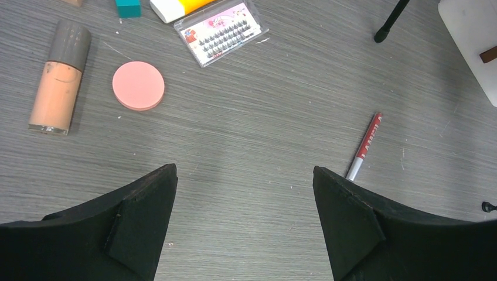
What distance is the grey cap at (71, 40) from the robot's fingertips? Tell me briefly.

Around 24.0 cm to the grey cap at (71, 40).

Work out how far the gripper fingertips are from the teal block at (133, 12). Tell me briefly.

Around 26.0 cm, I'd say.

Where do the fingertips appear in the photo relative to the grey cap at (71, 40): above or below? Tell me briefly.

The fingertips appear below the grey cap at (71, 40) in the photo.

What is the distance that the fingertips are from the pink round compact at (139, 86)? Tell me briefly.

19.7 cm in a straight line.

